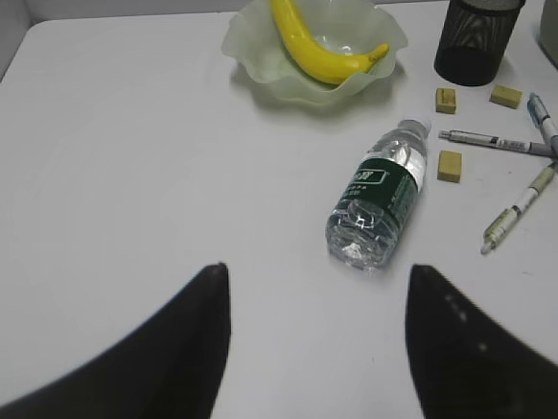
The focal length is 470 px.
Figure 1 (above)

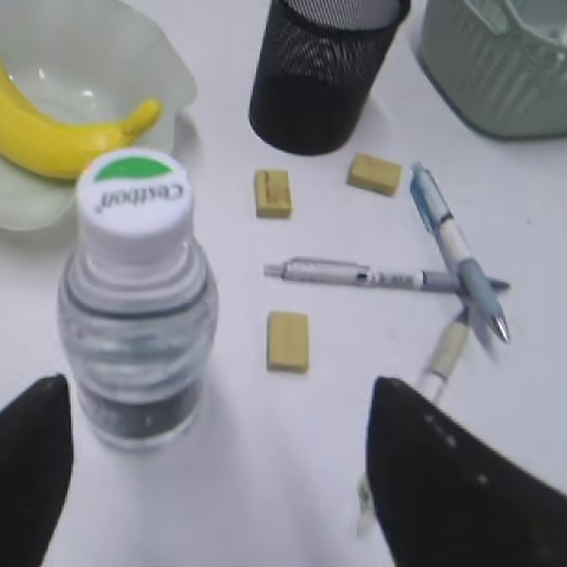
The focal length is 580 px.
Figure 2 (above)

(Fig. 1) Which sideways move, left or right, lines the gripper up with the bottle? Right.
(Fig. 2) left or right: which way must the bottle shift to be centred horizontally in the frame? Right.
